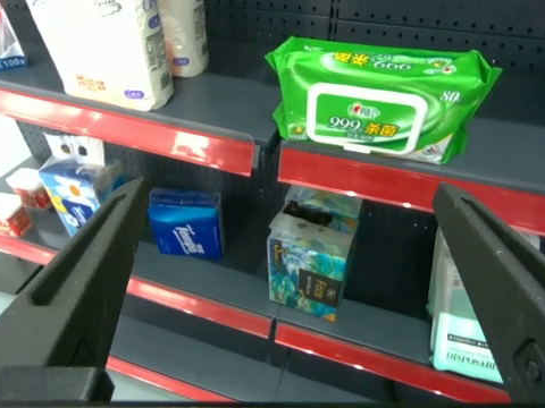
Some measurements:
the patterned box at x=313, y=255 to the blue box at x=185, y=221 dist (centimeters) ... 28.2
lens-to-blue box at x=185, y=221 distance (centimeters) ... 73.5
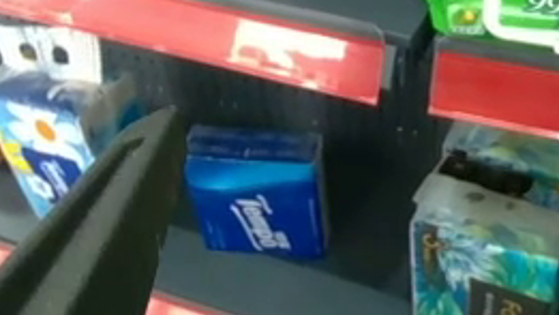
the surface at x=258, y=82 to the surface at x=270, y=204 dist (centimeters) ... 23.0
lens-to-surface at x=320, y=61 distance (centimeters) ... 44.6
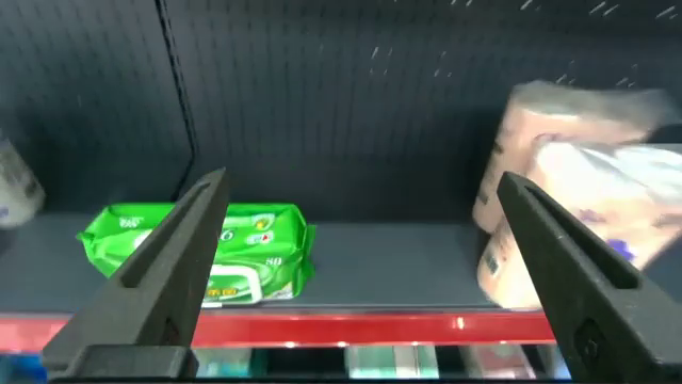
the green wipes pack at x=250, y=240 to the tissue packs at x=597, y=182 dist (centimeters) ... 31.6
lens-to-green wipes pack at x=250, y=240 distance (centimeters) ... 33.1
